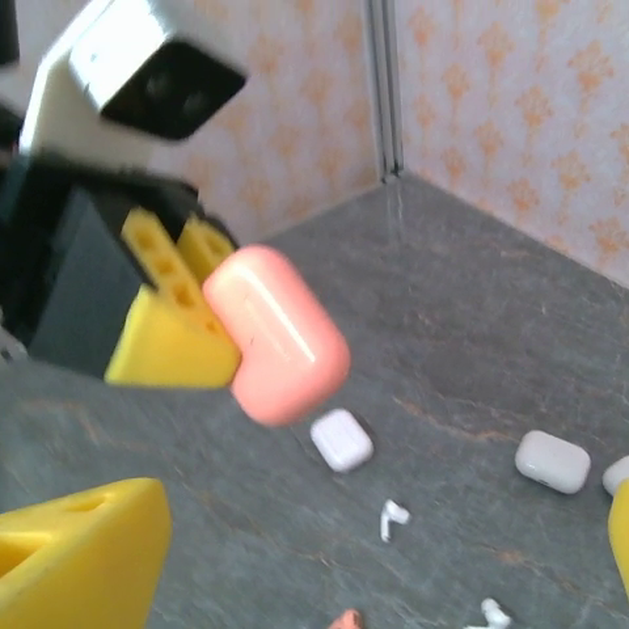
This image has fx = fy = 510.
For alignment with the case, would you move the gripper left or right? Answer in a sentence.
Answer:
The answer is left.
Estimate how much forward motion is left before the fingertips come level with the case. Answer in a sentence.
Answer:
The case is 82 mm ahead.
